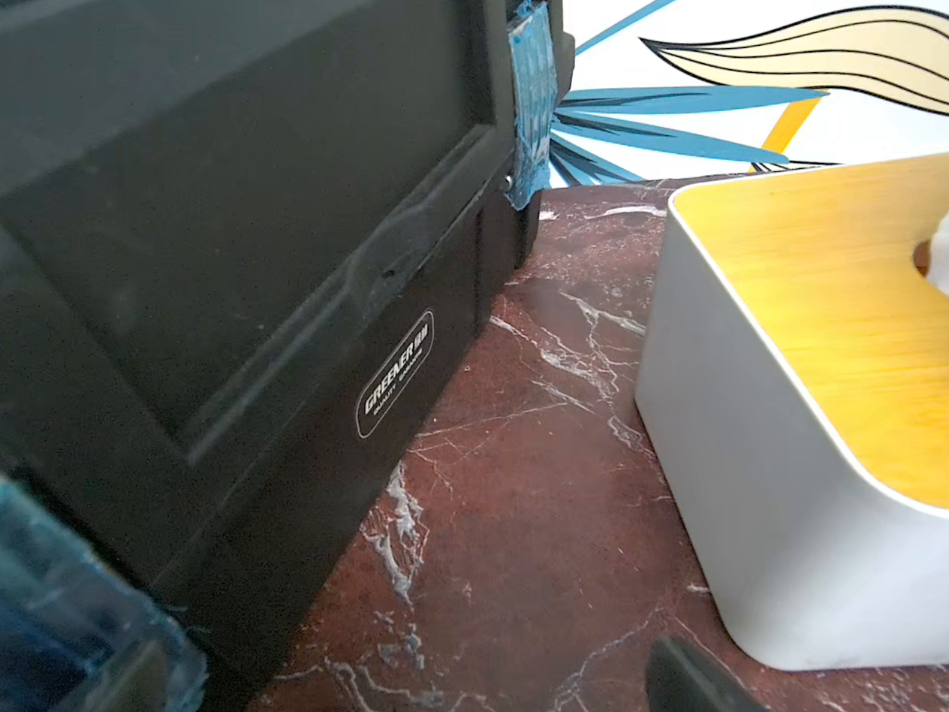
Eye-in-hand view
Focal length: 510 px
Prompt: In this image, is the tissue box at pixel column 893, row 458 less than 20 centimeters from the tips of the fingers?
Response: yes

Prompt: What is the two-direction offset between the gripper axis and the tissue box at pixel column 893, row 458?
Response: 10.1 centimeters to the right; 2.6 centimeters up

